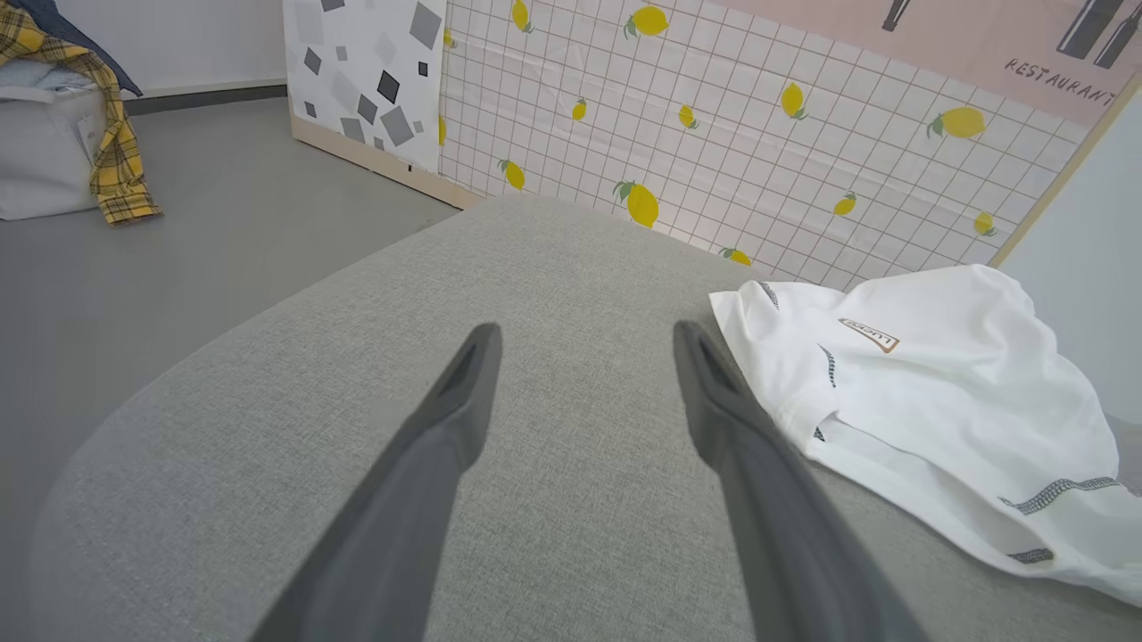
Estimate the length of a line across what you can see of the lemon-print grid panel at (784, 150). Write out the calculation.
Actual span: about 122.5 cm
Edge pixels: (445, 57), (1024, 216)
Span in the image = sqrt((1024 - 445)^2 + (216 - 57)^2) = 600 px
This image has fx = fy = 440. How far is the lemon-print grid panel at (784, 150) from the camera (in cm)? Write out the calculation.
Distance from the camera = focal length * actual span / span in the image = 440 * 122.5 / 600 = 89.8 cm
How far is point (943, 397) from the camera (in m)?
0.289
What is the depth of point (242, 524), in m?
0.187
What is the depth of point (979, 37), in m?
0.667
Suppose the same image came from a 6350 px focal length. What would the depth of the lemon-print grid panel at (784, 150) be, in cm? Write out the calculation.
Distance from the camera = focal length * actual span / span in the image = 6350 * 122.5 / 600 = 1296.5 cm
